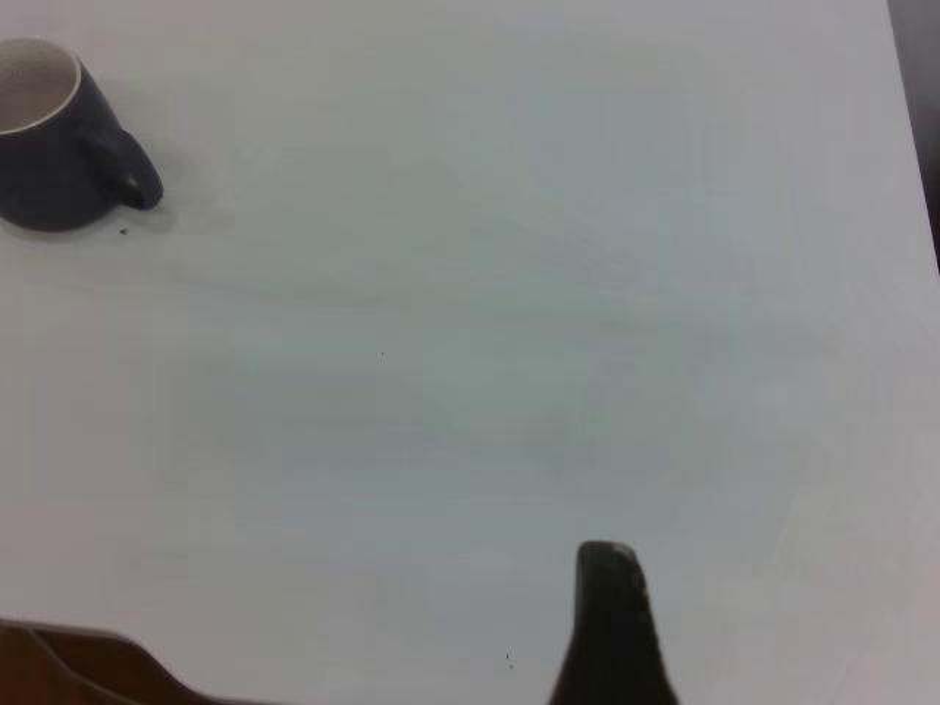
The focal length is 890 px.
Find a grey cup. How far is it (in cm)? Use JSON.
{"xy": [43, 138], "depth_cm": 50.2}
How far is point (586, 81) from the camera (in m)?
0.633
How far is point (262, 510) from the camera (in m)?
0.483
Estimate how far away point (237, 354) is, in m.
0.528
